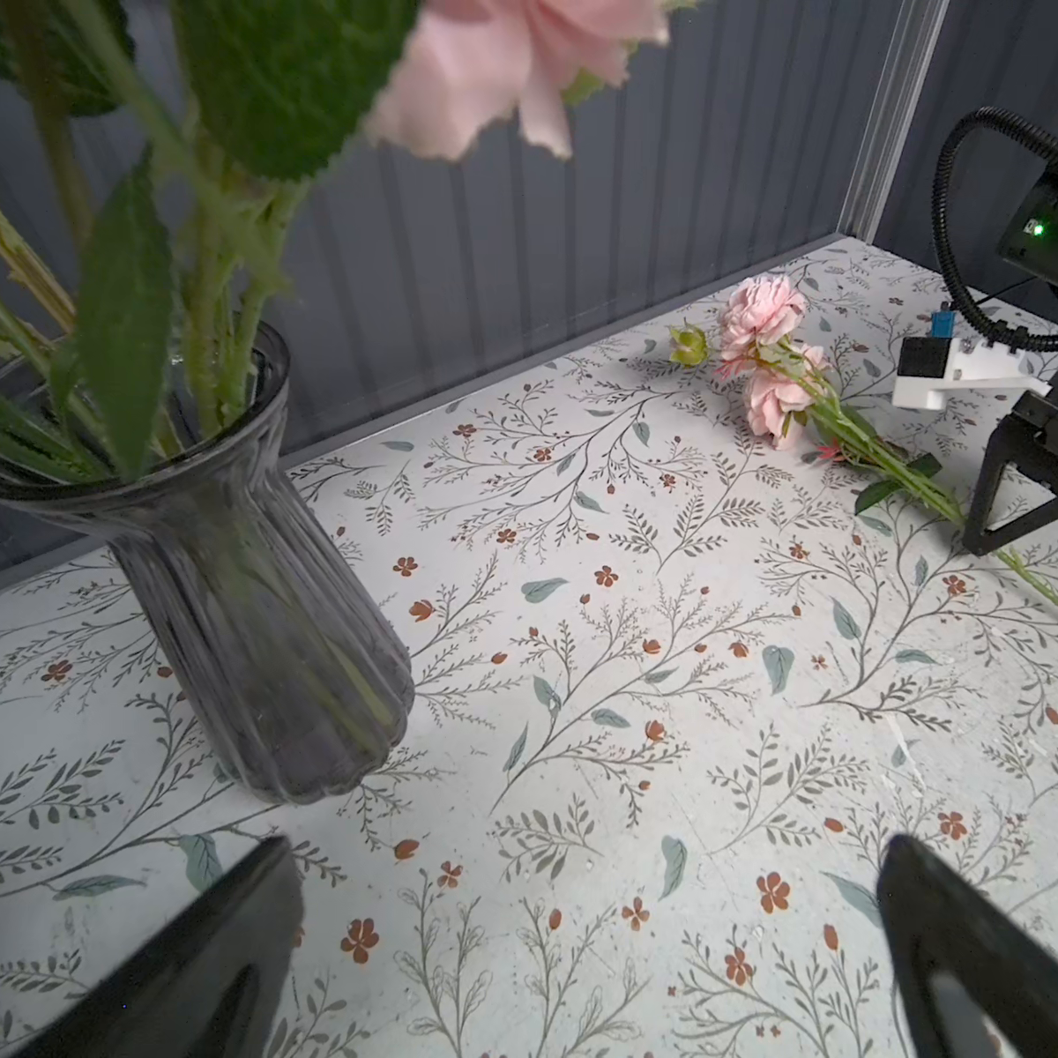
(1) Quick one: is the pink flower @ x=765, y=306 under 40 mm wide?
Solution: Nope
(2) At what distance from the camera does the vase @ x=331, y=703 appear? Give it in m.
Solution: ~0.258 m
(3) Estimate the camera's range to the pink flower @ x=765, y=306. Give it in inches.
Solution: ~18.3 in
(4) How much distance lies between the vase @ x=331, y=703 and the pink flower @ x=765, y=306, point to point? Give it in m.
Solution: ~0.401 m
